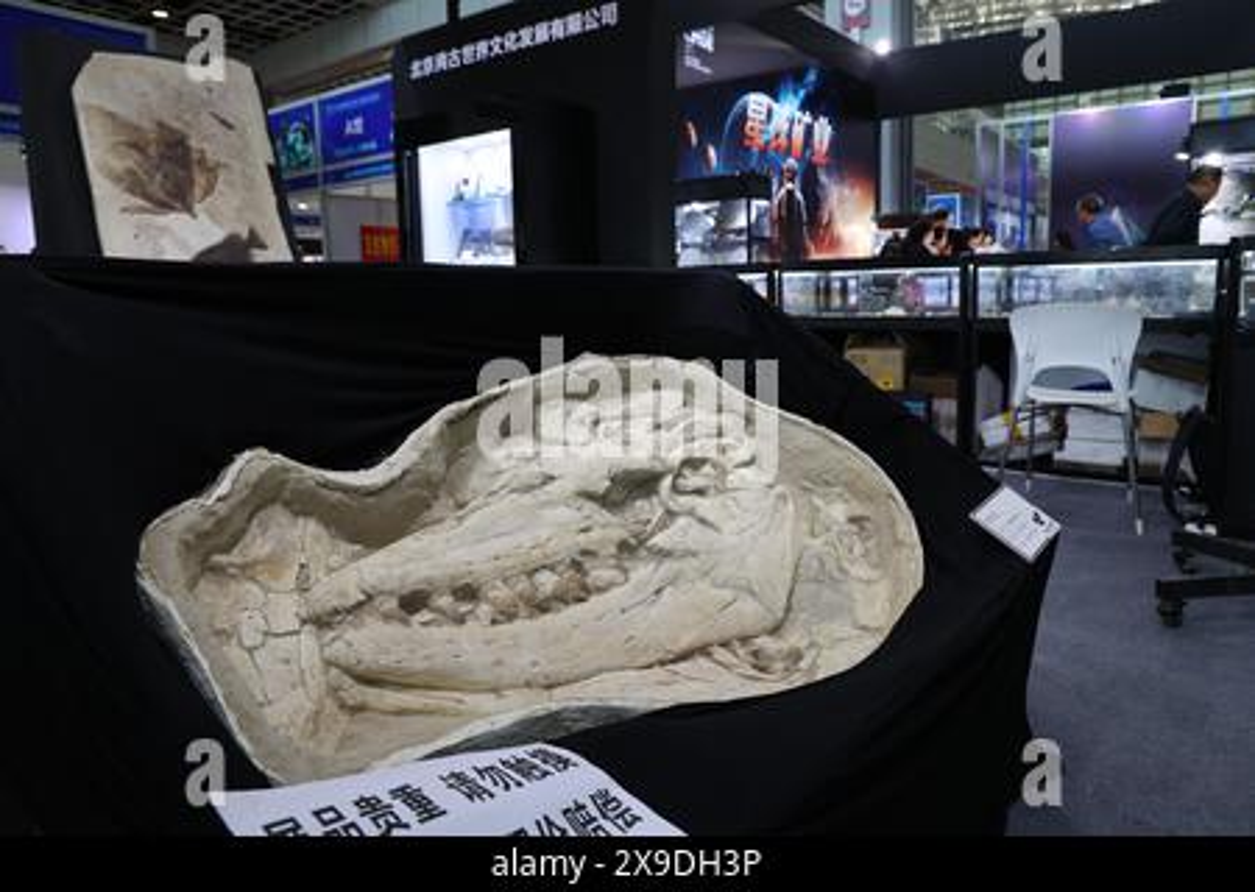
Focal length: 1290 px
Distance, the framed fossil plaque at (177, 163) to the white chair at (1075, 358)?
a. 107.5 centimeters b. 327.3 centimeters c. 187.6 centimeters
b
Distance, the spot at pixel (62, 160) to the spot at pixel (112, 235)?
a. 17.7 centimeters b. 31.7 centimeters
a
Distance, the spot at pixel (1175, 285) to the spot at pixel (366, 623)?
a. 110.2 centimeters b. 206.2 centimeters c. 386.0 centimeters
c
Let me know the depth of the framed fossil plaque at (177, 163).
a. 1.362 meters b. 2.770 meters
b
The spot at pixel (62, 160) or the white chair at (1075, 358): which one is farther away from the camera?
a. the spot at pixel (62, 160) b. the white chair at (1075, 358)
b
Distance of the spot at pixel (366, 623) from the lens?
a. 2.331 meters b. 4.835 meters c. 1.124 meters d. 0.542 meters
a
